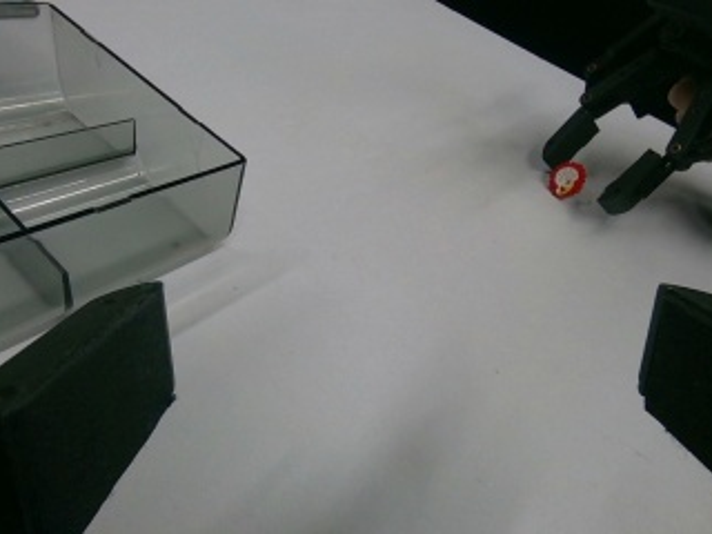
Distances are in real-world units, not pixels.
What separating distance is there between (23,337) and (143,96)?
0.097m

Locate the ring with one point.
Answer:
[564,181]

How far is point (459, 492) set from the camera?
151mm

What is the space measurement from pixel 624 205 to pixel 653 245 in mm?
43

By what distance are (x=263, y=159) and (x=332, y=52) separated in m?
0.165

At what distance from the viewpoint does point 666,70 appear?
29.0cm

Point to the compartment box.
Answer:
[12, 201]

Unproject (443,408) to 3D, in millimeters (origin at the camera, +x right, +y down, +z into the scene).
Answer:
(31, 50, 172)

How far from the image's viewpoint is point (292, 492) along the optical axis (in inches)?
5.40

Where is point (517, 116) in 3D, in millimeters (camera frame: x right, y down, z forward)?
(131, -122, 389)

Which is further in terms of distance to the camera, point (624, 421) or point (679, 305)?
point (624, 421)

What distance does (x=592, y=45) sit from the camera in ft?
1.903

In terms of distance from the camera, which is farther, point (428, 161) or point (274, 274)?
point (428, 161)

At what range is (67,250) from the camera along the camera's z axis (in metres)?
0.130

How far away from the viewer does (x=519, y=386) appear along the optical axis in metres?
0.190

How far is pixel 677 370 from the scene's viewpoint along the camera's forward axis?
0.075 meters

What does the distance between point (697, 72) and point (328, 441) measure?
294mm

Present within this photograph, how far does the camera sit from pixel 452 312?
0.683 feet
